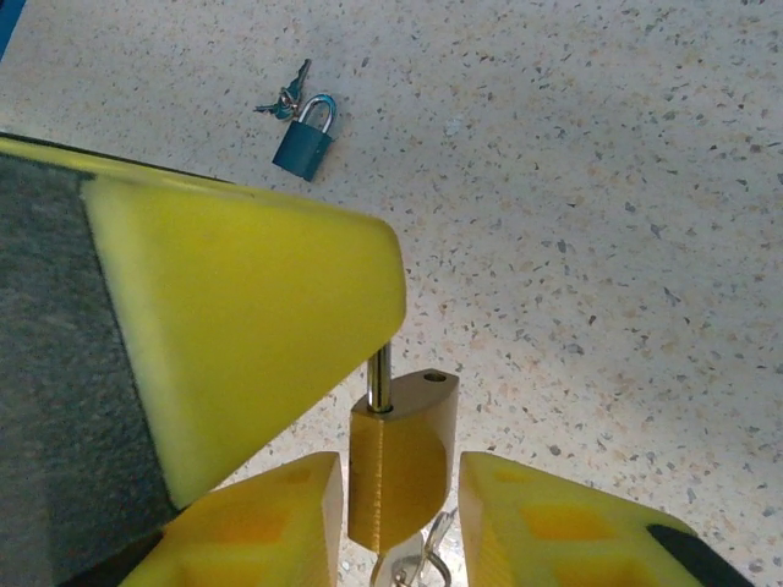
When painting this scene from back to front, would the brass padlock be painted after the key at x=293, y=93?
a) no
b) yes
b)
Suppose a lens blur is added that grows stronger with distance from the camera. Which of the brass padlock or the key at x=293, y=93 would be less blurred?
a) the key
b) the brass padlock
b)
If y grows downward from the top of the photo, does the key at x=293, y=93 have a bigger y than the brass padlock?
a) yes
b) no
b)
